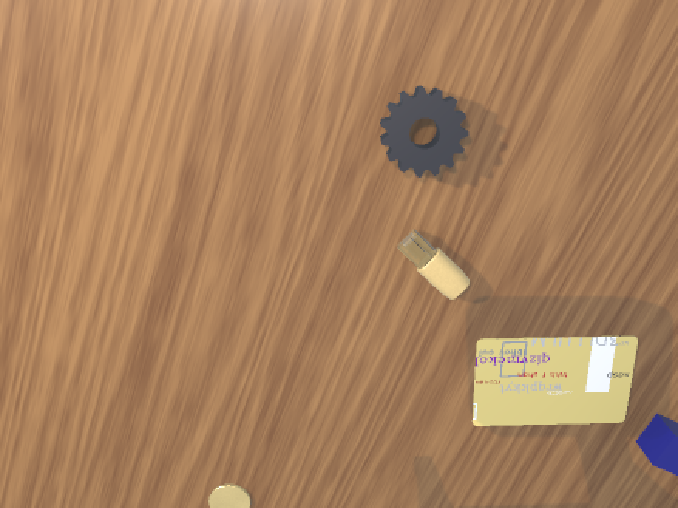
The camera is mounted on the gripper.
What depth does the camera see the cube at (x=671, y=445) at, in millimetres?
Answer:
298 mm from the camera.
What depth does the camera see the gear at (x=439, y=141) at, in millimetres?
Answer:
259 mm from the camera.
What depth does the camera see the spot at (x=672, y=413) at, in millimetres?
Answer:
316 mm from the camera.
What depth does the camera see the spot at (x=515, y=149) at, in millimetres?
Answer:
273 mm from the camera.
